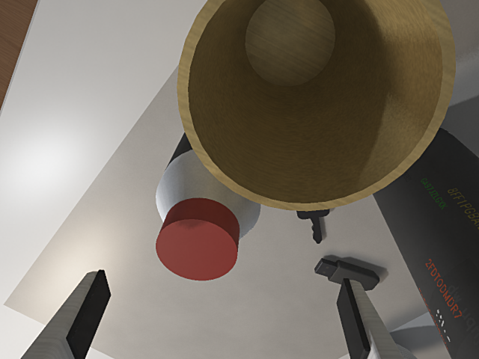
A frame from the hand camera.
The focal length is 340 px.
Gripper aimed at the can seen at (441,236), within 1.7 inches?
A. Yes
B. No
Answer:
B
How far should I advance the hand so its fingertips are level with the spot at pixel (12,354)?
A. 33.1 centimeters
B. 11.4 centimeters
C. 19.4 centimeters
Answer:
B
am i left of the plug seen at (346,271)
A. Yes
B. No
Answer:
A
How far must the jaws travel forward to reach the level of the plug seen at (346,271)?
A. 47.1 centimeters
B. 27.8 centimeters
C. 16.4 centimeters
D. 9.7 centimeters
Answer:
D
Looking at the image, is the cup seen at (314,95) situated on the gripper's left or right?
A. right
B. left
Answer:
A
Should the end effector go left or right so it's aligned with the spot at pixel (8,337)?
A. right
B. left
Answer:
B
